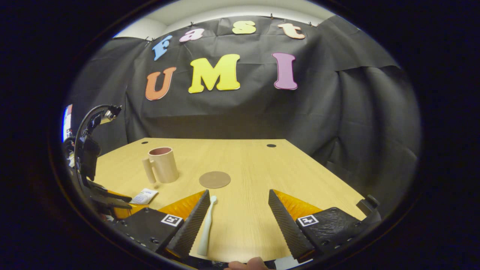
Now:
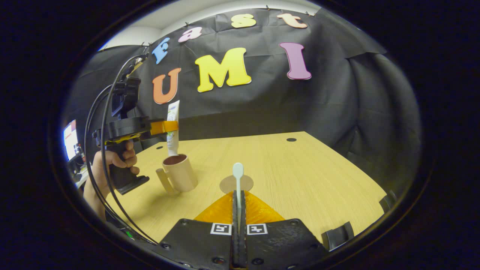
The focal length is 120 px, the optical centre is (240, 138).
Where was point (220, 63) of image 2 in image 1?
[214, 67]
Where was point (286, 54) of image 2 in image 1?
[276, 64]
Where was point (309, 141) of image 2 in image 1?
[289, 149]
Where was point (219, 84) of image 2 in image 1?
[210, 88]
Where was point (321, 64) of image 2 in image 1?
[309, 75]
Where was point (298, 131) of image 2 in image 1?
[279, 138]
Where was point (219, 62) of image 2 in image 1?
[213, 66]
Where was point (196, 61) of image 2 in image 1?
[192, 63]
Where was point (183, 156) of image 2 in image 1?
[168, 149]
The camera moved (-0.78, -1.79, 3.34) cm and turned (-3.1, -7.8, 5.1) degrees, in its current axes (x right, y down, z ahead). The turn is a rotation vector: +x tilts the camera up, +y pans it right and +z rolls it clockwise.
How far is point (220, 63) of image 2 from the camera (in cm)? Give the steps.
In image 1: (214, 67)
Lens distortion: too large to triangulate
Estimated depth ≈ 60.6 cm
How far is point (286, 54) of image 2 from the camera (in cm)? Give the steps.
In image 1: (276, 64)
Lens distortion: too large to triangulate
Estimated depth ≈ 49.2 cm
